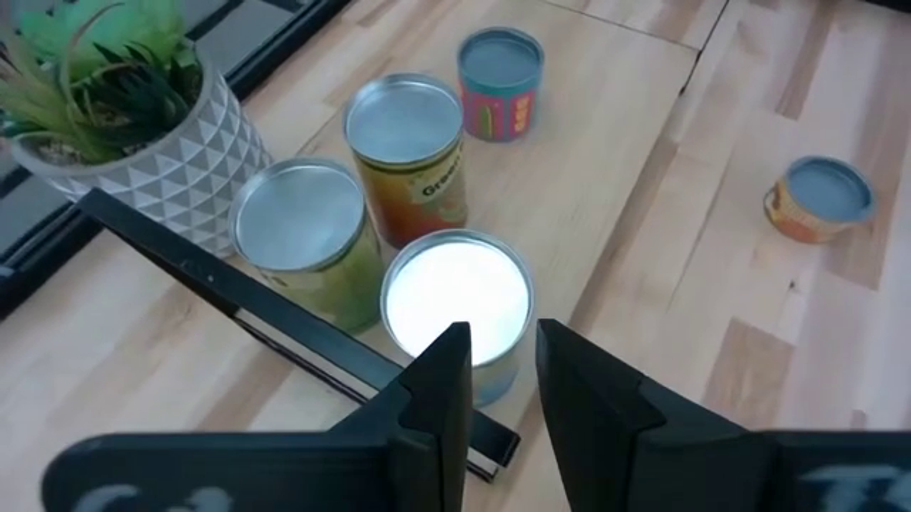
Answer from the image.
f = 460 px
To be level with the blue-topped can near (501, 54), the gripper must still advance 11.2in.
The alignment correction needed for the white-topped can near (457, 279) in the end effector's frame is 0.5in left and 1.0in down.
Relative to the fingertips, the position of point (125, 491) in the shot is lower.
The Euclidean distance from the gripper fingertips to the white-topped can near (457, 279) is 4.2in.
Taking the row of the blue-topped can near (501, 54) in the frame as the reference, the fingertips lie below it.
